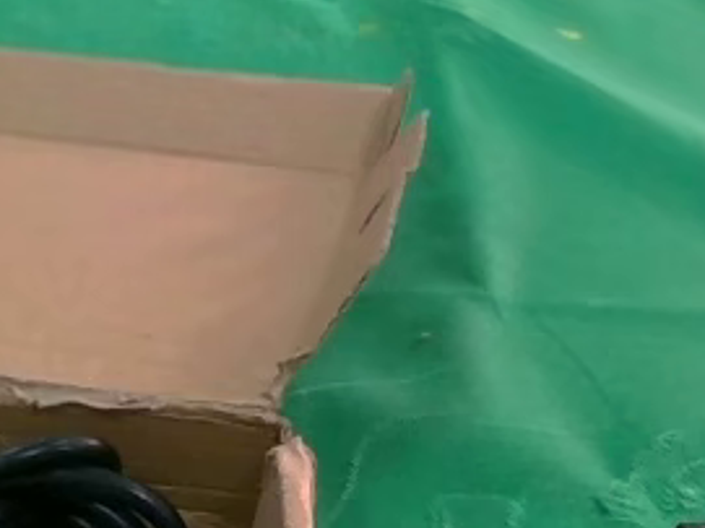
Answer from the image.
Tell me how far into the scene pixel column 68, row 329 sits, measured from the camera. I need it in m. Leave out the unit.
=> 0.31
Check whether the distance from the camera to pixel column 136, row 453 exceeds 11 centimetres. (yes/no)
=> Yes.
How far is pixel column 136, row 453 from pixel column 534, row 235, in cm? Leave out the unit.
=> 19
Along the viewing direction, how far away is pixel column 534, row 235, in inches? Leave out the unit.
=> 16
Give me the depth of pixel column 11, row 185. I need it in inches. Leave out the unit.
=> 15
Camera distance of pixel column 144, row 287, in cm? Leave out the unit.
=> 33
